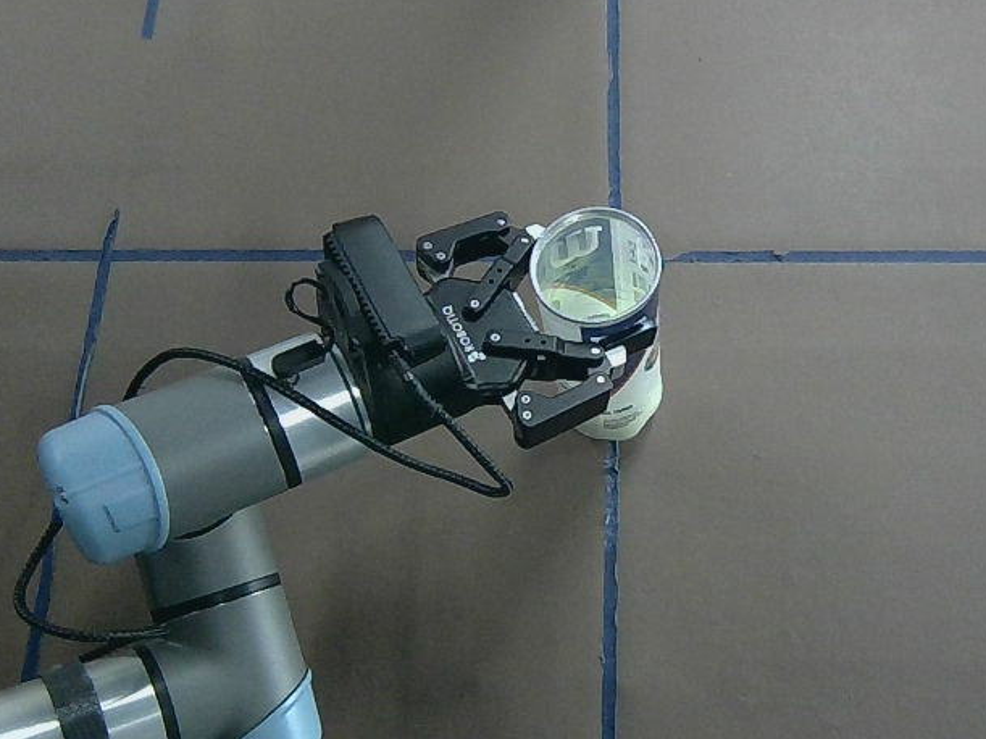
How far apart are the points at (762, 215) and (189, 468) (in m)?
0.509
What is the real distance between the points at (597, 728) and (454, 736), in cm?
9.8
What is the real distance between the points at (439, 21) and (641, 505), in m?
0.465
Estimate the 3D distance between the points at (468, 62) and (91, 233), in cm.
33.6
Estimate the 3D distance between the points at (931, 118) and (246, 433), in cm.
63.2
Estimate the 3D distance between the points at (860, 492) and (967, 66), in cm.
39.9
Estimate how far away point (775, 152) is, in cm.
93.4
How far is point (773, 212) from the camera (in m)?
0.910
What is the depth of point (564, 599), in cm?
79.9
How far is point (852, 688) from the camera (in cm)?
78.4
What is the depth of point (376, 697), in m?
0.779
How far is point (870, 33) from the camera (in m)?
0.978
